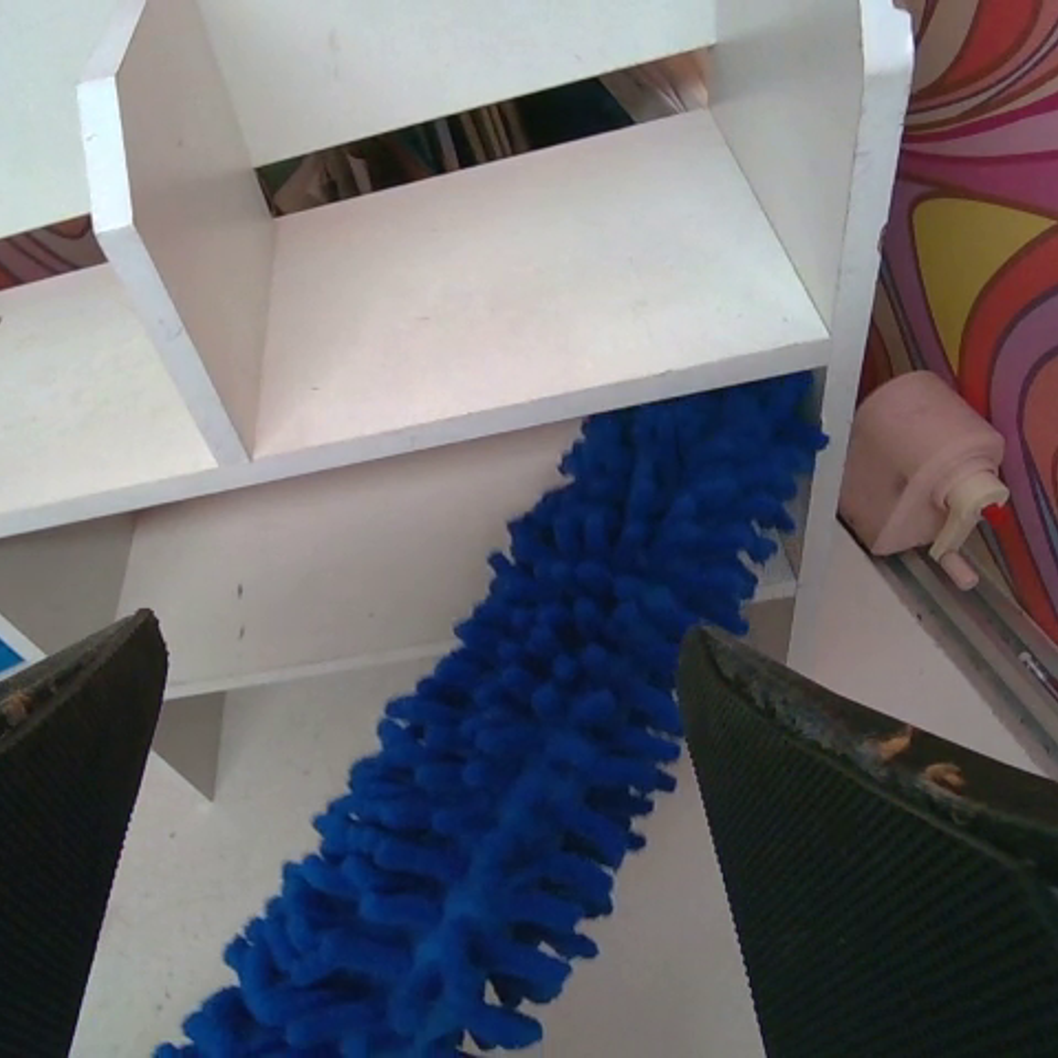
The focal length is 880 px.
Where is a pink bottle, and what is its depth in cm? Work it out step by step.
Pixel: (924, 457)
Endpoints: (896, 552), (955, 393)
Size in pixels = sqrt((955 - 896)^2 + (552 - 393)^2) = 170 px
True size ≈ 9.0 cm
Distance = focal length * true size / size in pixels = 880 * 9.0 / 170 = 46.6 cm
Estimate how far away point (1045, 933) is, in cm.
6.1
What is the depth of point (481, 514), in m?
0.413
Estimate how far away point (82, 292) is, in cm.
37.8
